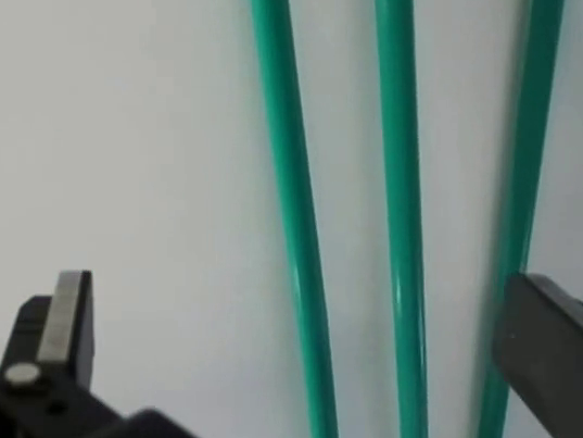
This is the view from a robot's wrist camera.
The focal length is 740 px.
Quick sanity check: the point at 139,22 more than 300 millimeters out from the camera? no
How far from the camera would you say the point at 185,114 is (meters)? about 0.204 meters
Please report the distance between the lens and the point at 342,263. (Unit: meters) about 0.244 meters
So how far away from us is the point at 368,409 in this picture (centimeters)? about 28.0 centimeters
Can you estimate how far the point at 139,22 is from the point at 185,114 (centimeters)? about 2.9 centimeters
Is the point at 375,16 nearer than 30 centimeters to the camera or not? yes
